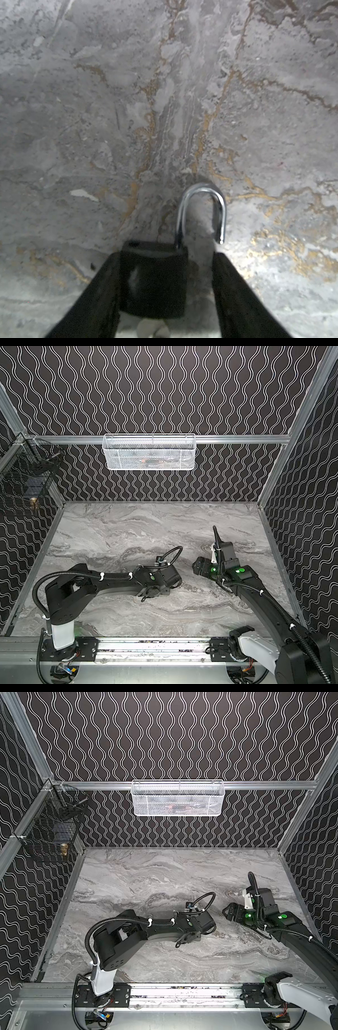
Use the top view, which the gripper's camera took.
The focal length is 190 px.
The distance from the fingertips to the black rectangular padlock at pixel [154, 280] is 1 cm.
